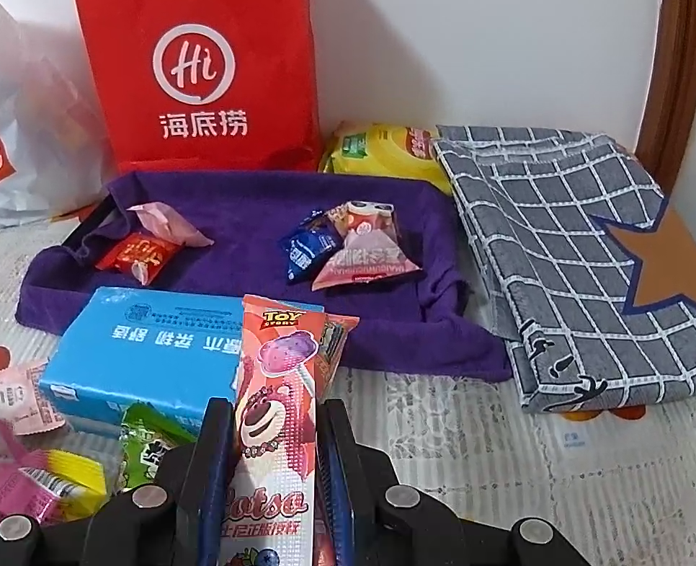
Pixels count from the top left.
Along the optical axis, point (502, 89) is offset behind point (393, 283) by 15 centimetres.
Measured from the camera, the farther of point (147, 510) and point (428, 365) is point (428, 365).
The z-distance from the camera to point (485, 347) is 29 centimetres.
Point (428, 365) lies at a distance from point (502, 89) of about 38 centimetres.
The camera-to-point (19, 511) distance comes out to 14 centimetres.
